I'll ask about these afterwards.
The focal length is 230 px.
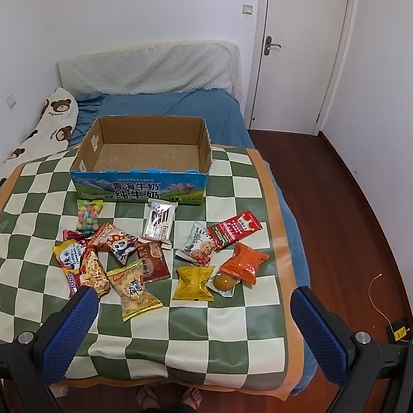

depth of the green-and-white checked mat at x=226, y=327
47.1 centimeters
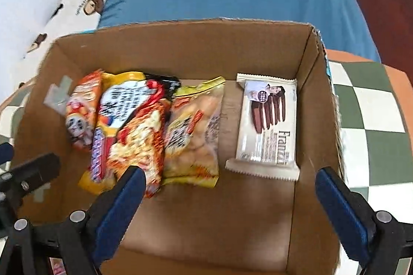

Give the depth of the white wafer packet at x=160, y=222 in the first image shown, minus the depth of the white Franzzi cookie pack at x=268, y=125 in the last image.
34.8 centimeters
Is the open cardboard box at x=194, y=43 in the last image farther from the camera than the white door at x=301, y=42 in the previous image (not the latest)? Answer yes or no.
no
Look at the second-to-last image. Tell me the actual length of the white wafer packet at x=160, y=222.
10.7 centimeters
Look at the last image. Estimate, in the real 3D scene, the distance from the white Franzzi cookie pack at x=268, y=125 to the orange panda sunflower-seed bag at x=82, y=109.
23.5 centimeters
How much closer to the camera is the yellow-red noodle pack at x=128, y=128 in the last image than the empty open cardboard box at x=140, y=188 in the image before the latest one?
33.6 centimeters
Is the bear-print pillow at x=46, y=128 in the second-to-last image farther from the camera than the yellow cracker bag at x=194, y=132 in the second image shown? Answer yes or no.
yes
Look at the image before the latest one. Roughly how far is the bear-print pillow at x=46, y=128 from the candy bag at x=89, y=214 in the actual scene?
123.4 centimeters
